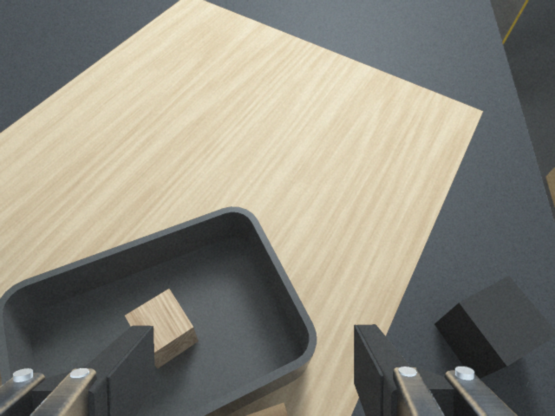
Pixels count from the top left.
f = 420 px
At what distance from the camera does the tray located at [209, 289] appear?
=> 285 mm
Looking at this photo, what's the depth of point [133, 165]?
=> 344 mm
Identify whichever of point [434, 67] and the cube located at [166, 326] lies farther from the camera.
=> Point [434, 67]
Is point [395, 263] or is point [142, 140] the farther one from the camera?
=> Point [142, 140]
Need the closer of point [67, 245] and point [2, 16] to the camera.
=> Point [67, 245]
